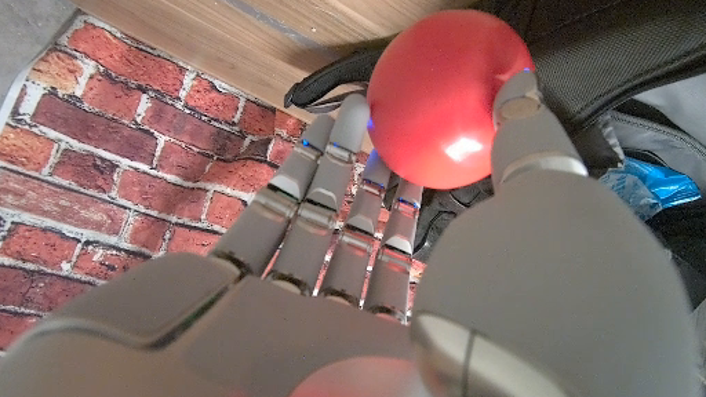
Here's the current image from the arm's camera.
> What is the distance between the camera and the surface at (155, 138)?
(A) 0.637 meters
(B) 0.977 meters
(A) 0.637 meters
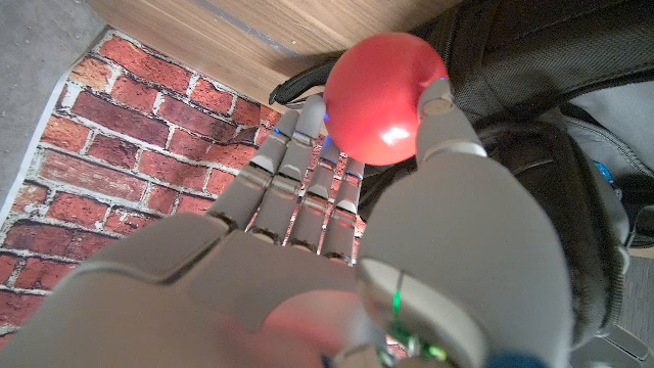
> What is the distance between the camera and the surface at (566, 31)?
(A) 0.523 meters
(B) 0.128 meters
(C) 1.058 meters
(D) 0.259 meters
(B) 0.128 meters
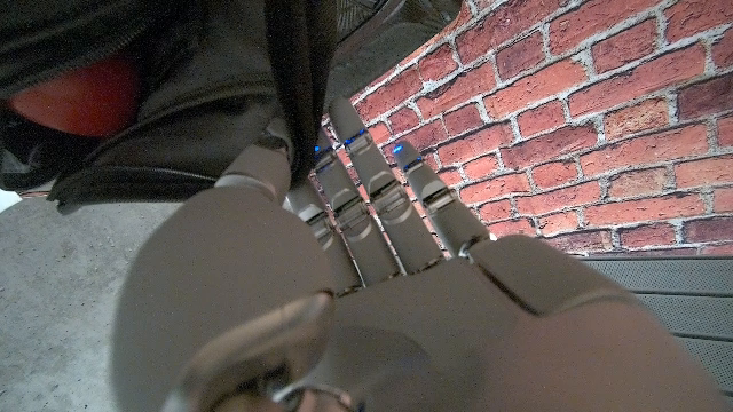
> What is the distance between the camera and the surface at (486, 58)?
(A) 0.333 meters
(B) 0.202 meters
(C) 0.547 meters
(C) 0.547 meters
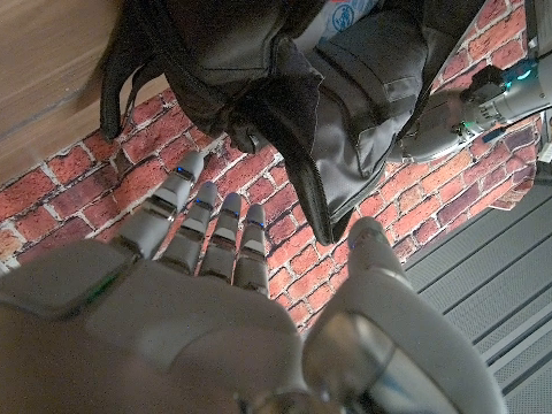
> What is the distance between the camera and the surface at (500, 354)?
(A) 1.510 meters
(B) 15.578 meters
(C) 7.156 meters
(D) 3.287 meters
(A) 1.510 meters
